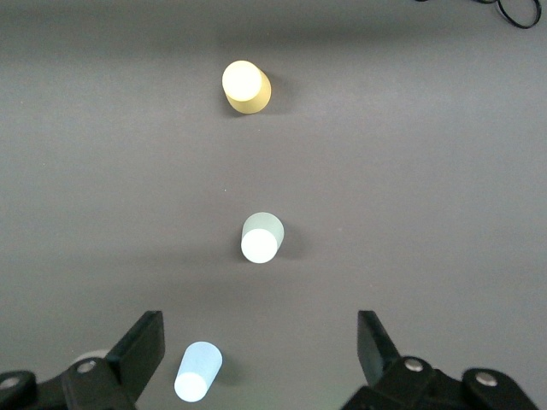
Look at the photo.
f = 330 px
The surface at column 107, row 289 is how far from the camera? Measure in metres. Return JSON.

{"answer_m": 0.63}

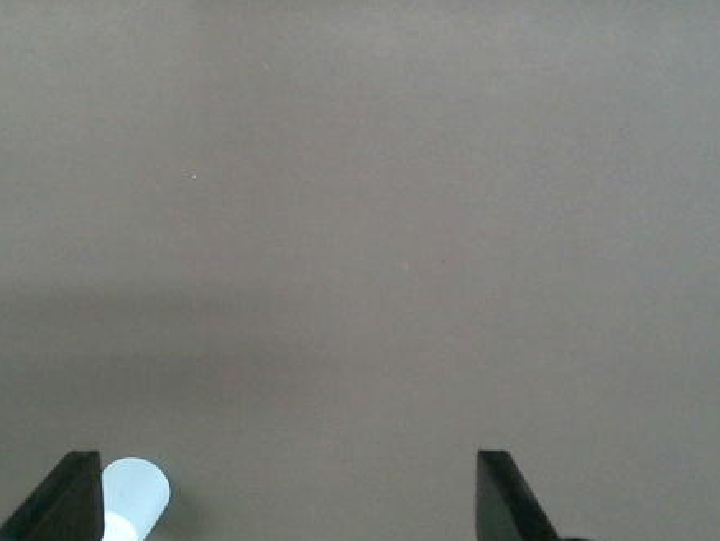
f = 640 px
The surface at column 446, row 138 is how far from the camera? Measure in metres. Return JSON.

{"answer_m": 0.59}

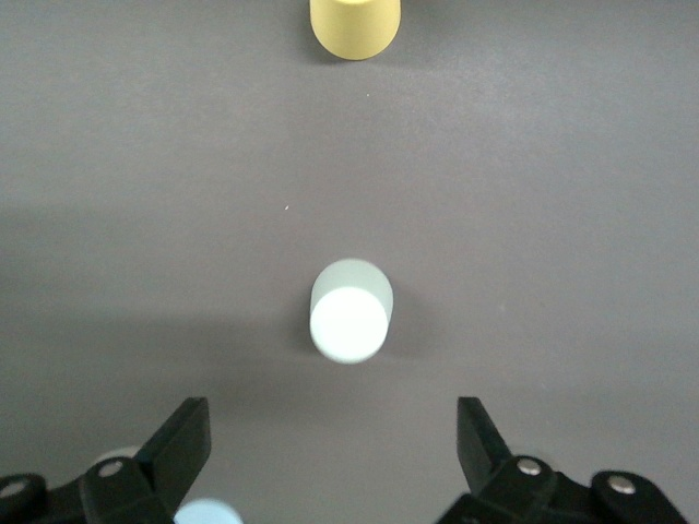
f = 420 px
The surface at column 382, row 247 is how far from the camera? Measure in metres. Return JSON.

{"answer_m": 0.38}

